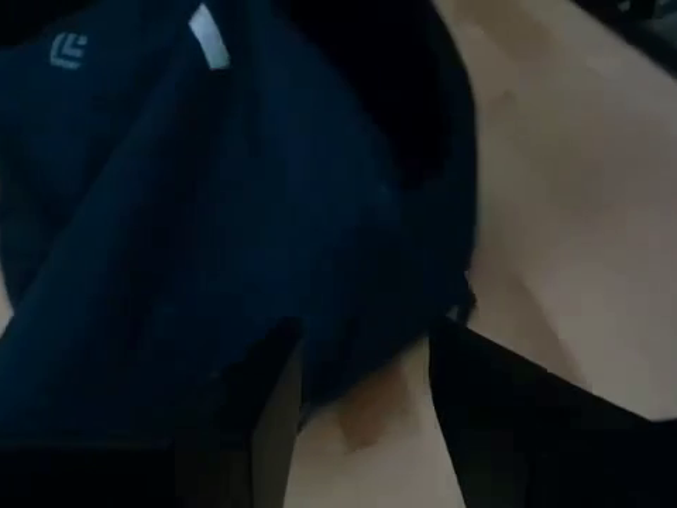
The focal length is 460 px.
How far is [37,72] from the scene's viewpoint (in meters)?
0.306

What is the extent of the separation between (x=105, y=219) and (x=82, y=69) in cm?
14.9

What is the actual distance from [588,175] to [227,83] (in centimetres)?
23.9

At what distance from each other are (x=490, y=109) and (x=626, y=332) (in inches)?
7.82

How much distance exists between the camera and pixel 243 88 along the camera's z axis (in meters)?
0.245

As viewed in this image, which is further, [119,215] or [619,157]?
[619,157]

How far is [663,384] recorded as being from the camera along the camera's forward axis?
0.234 m

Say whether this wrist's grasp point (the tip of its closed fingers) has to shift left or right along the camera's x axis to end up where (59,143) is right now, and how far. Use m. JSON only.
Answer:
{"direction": "left", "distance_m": 0.191}

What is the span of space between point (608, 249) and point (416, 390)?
0.469 ft

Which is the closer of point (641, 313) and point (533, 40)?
point (641, 313)

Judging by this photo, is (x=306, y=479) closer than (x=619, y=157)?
Yes

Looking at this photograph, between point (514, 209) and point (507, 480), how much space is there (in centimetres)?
26.8

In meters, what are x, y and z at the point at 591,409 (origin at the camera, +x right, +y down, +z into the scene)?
(0.034, 0.021, 0.063)

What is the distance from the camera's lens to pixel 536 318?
0.882ft

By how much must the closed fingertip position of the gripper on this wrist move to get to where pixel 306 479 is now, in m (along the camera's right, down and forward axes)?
(-0.022, 0.105, 0.142)

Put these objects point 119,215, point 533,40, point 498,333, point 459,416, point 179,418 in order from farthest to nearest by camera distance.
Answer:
point 533,40, point 498,333, point 119,215, point 459,416, point 179,418

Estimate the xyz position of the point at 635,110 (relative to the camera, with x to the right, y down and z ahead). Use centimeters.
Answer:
(20.8, -10.0, 33.0)

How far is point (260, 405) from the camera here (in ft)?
0.205

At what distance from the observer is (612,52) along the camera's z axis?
14.34 inches

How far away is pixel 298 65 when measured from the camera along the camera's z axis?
0.233 metres

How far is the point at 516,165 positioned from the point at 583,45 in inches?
5.34

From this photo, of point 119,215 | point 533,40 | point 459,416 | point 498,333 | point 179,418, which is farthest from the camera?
point 533,40

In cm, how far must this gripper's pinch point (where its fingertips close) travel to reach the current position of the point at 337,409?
17.5

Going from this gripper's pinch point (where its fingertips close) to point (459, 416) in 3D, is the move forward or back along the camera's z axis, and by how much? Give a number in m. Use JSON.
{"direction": "back", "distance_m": 0.025}

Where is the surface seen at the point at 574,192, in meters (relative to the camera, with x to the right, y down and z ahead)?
(0.155, -0.040, 0.308)

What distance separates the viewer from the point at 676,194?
0.947 ft

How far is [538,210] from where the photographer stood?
0.307 m
